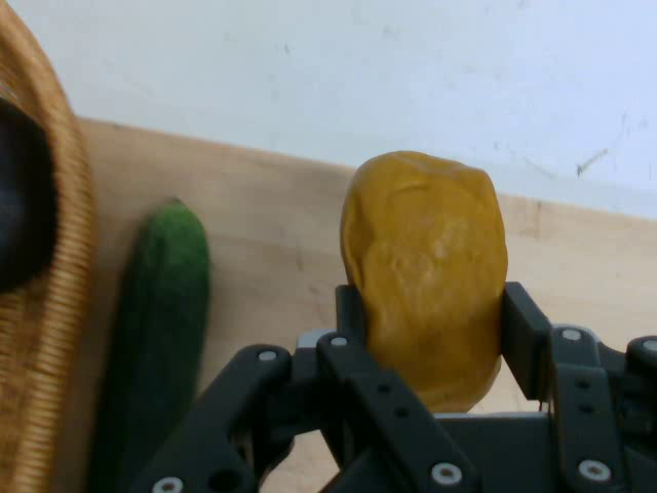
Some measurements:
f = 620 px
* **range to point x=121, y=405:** 0.24 m
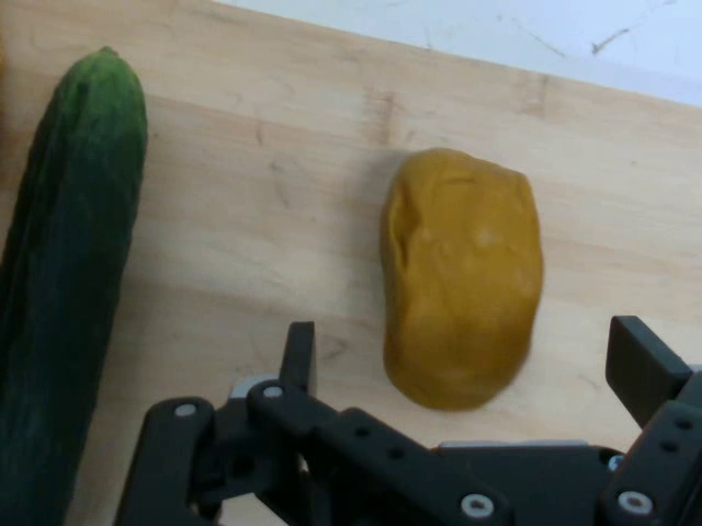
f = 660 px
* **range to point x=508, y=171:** 0.23 m
